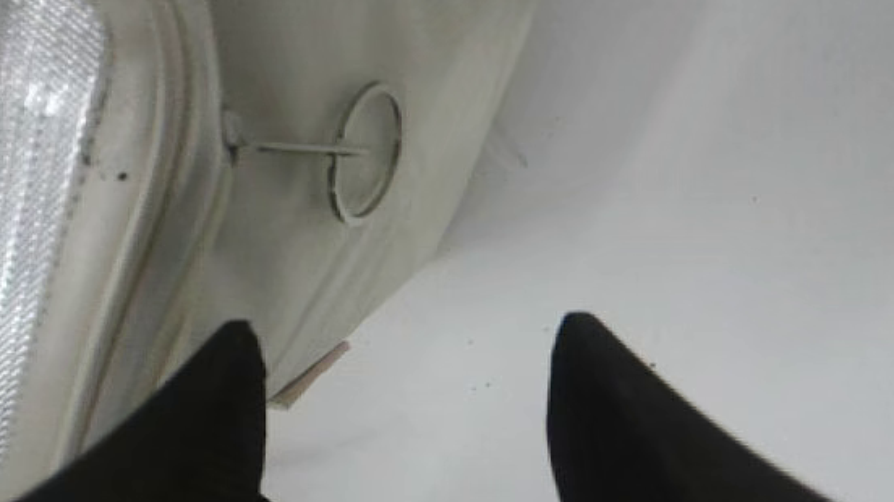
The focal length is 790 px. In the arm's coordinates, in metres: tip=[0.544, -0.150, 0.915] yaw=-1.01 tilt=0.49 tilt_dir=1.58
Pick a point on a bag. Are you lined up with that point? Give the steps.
Bag: at (211, 117)
Going straight down, the gripper lands at: (578, 228)
Gap right in the picture ≈ -0.025 m
Gap up in the picture ≈ 0.041 m
Picture right, in the arm's axes = (cos(yaw), sin(yaw)) = (cos(-1.01), sin(-1.01)) = (0.532, -0.847)
Picture up, in the arm's axes = (-sin(yaw), cos(yaw)) = (0.847, 0.532)
Move = gap right × picture right + gap up × picture up = -0.025 × (0.532, -0.847) + 0.041 × (0.847, 0.532) = (0.021, 0.043) m
Goal = tip + move = (0.544, -0.150) + (0.021, 0.043) = (0.565, -0.107) m
Distance to move = √(0.021² + 0.043²) = 0.048 m
Lined up (within 0.02 m)? 0.048 ≥ 0.02, so no
